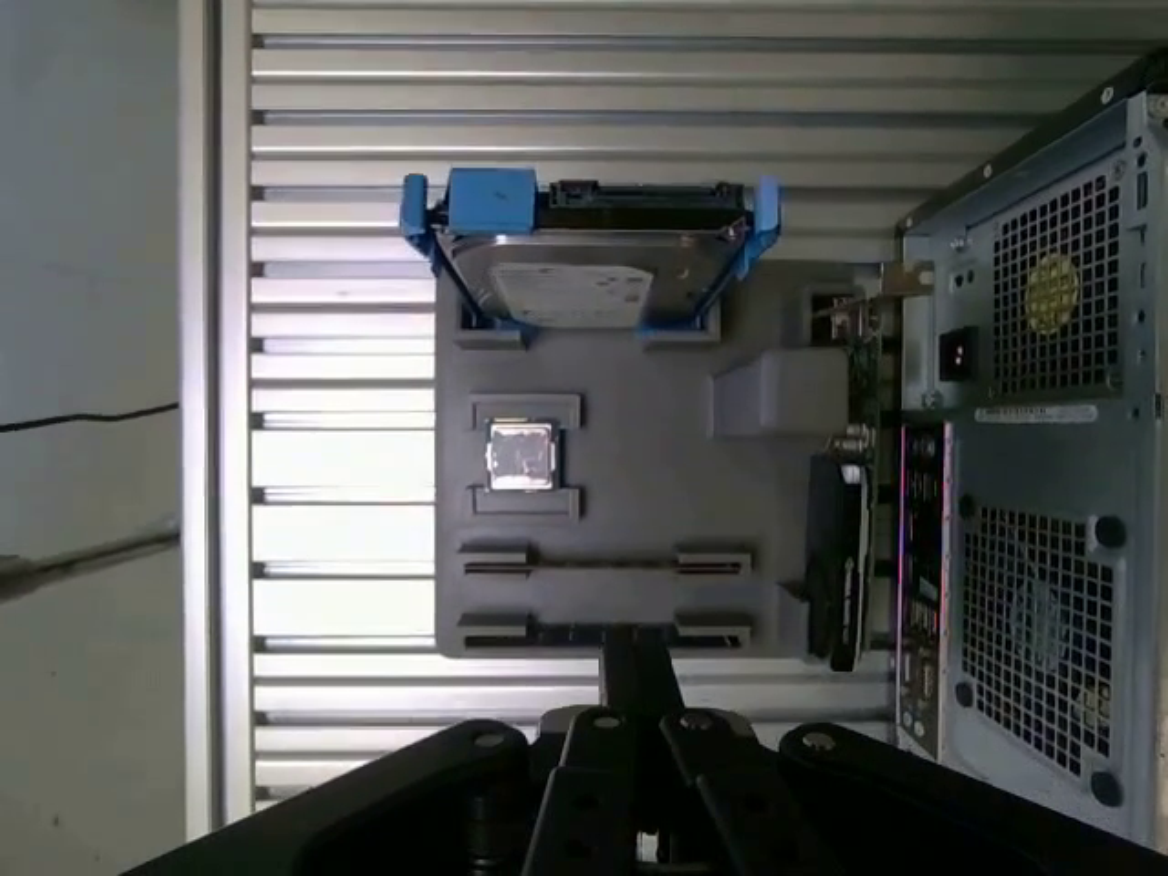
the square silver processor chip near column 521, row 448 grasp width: 3.4 cm
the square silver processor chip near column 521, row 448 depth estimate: 35.7 cm
